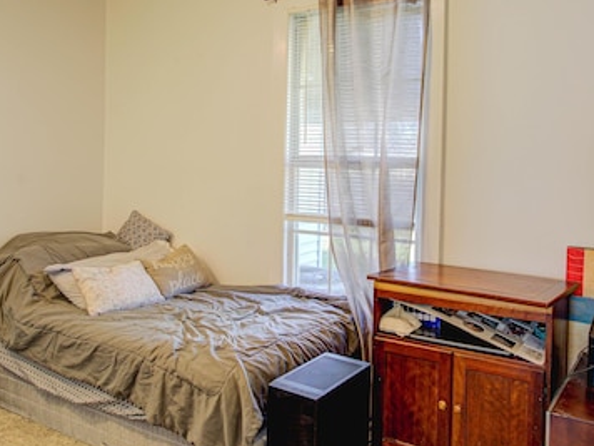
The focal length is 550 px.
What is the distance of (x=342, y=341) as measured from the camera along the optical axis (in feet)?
9.24

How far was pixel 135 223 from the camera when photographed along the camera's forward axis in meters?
3.96

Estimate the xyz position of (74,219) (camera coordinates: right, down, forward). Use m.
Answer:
(-1.60, -0.03, 4.03)

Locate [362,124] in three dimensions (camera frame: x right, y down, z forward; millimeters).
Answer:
(352, -528, 2889)

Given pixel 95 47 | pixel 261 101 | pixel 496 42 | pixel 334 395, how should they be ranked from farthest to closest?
pixel 95 47 → pixel 261 101 → pixel 496 42 → pixel 334 395

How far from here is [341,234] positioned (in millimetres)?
3003

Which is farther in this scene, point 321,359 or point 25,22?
point 25,22

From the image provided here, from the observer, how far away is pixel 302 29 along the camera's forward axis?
10.6ft

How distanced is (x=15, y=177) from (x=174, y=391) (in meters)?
2.14

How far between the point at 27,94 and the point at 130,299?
1655 mm

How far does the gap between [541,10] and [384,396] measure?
1910 millimetres

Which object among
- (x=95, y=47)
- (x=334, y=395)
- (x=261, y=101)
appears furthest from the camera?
(x=95, y=47)

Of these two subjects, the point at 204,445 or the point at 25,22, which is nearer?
the point at 204,445

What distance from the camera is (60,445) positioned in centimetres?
272

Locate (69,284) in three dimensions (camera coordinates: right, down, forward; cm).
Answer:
(-125, 33, 310)

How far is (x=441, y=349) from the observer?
7.62 feet

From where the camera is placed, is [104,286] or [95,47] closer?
[104,286]

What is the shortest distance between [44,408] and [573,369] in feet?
8.30

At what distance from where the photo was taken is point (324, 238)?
3.27 metres

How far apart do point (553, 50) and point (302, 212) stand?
63.3 inches

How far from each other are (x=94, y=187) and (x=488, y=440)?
3.18m

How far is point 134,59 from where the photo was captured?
13.1 feet

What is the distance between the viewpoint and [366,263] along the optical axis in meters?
2.94
